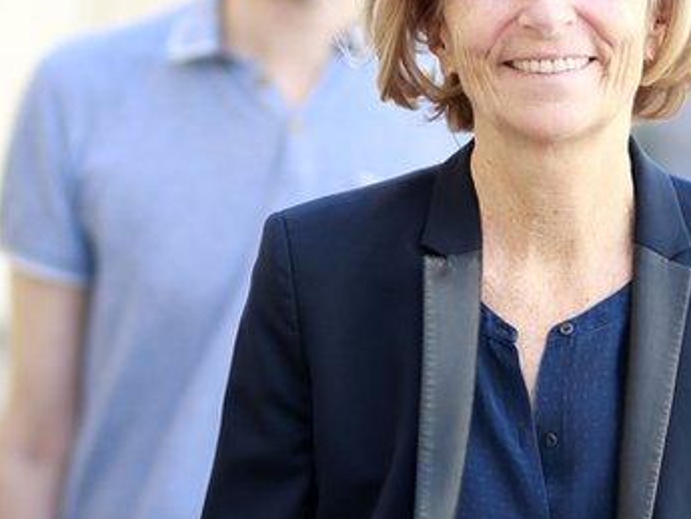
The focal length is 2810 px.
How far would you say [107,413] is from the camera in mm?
4083

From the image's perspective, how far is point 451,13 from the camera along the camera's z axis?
9.51 ft

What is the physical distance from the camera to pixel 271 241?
292cm

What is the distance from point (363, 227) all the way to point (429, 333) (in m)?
0.16

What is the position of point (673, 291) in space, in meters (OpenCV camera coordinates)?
(0.33, 0.03, 2.83)

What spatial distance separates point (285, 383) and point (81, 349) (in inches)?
54.9

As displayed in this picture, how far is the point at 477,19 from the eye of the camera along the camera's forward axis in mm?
2841

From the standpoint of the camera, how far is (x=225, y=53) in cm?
420

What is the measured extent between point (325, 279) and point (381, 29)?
0.32 meters

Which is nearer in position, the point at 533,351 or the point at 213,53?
the point at 533,351

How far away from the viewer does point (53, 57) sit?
14.0 feet

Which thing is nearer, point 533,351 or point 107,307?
point 533,351

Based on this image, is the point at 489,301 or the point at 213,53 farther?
the point at 213,53

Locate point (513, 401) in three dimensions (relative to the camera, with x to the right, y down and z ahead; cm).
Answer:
(17, 14, 282)

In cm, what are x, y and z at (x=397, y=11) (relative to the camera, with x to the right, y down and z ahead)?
(6, -27, 302)

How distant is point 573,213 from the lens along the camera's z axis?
2.87 meters

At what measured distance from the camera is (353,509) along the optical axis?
284 cm

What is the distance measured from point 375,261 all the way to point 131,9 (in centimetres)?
584

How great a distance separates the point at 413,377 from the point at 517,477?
0.14 m

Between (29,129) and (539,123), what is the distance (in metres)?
1.56

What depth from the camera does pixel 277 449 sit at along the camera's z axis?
2837 mm
